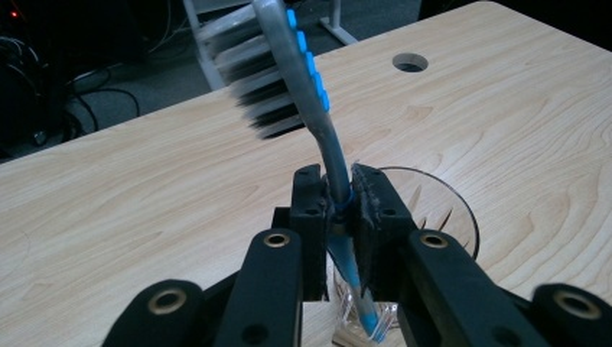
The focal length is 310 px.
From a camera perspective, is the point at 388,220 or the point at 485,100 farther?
the point at 485,100

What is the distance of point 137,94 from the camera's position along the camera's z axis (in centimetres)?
150.0

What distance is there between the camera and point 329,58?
1.493 feet

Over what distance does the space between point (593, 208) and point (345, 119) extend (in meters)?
0.25

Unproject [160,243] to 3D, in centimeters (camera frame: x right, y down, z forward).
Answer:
(-13.0, 6.2, 27.8)

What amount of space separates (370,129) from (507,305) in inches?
12.57

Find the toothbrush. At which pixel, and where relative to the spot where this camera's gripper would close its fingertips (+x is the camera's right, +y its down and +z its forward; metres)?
[318, 114], offset (-0.007, -0.022, -0.034)

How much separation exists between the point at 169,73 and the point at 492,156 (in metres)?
1.64

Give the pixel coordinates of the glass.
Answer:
(448,210)

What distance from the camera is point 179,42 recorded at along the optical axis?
1791 millimetres

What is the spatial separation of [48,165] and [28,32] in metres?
1.47

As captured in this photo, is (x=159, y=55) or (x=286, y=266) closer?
(x=286, y=266)

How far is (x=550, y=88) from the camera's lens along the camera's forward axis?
0.40 m

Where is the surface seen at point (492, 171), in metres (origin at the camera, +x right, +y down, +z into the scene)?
(0.190, -0.003, 0.318)

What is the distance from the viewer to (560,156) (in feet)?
1.07

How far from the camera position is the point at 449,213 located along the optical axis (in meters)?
0.19

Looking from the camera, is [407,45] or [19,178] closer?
[19,178]

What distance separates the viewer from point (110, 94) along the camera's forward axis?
1.50 meters

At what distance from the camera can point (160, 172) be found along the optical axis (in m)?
0.33
